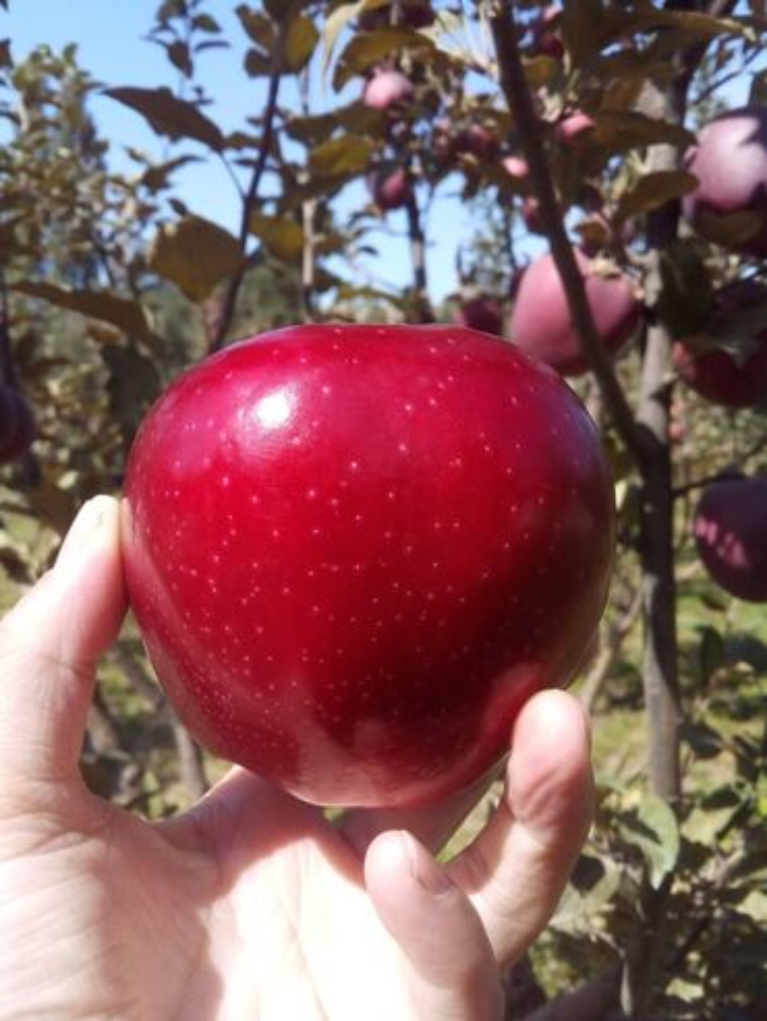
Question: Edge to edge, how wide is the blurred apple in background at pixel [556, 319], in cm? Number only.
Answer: 7.8

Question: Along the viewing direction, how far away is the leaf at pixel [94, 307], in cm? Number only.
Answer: 83.1

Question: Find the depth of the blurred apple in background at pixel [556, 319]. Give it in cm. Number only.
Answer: 98.9

